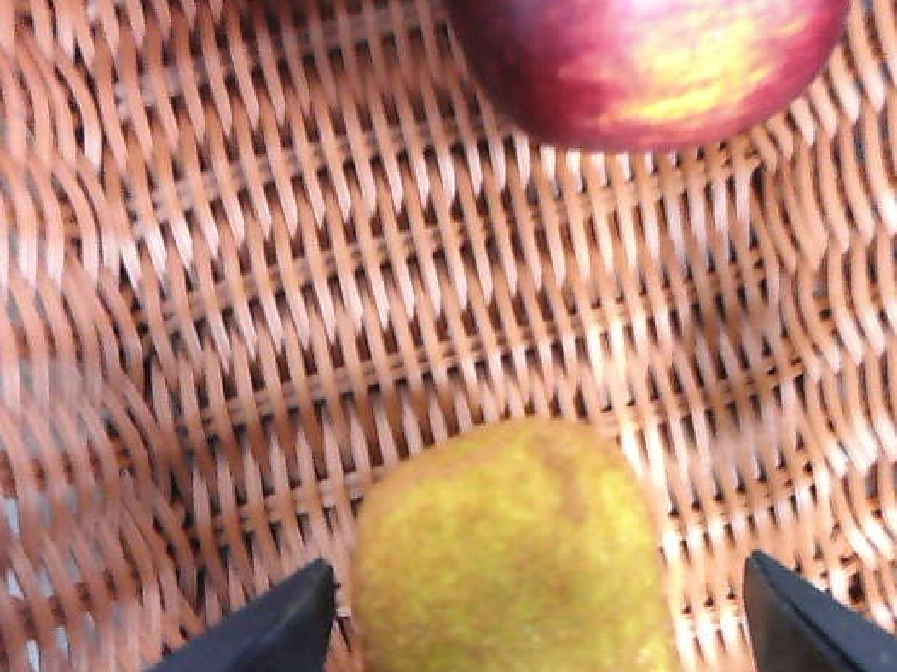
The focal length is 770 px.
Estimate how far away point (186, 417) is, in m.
0.155
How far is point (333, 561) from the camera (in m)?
0.159
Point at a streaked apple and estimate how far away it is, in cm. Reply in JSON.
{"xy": [648, 52], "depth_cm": 11.6}
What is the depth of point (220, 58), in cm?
15.6
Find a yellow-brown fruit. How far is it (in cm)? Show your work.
Location: (520, 614)
Edges: (359, 632), (667, 601)
Size in pixels = sqrt((667 - 359)^2 + (632 - 601)^2) = 310 px
Physical size ≈ 4.7 cm
Depth = focal length * physical size / size in pixels = 770 * 4.7 / 310 = 11.7 cm
